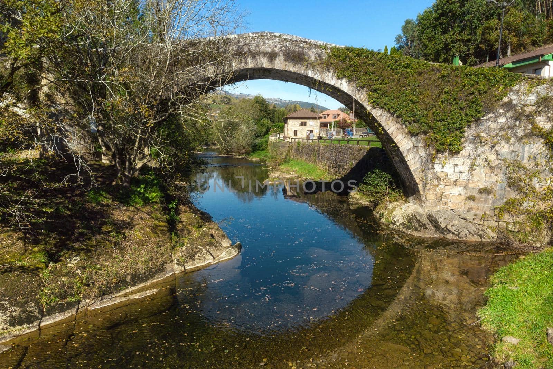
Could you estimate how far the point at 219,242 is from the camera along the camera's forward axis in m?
9.84

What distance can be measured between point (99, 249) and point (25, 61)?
4.34 meters

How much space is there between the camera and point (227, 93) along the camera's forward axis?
10945 millimetres

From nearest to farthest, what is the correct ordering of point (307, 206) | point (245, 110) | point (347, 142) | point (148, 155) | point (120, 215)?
point (120, 215) < point (148, 155) < point (307, 206) < point (347, 142) < point (245, 110)

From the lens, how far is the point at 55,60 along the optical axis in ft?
24.9

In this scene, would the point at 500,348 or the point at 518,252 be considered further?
the point at 518,252

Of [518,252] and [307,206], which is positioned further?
[307,206]

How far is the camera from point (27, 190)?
7.69m

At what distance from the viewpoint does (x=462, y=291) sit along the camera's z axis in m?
7.34

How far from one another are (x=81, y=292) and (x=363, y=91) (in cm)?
1006

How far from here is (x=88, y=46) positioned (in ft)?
25.9

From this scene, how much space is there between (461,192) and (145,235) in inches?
413

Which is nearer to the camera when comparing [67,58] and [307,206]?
[67,58]

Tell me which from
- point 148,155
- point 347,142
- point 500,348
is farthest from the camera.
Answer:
point 347,142

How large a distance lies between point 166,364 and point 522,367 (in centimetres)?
526

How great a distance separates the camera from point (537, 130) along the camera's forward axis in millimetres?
10086

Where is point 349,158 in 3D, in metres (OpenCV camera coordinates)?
(4.86, -1.73, 21.19)

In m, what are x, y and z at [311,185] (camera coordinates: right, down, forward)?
(2.46, 0.07, 22.28)

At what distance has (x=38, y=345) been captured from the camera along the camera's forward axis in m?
5.31

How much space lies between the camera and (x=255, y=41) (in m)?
10.7

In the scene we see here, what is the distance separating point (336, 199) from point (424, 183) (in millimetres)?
7080

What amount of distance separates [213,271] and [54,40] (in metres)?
6.47

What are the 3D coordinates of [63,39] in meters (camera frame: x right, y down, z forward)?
(-4.89, -3.33, 7.27)
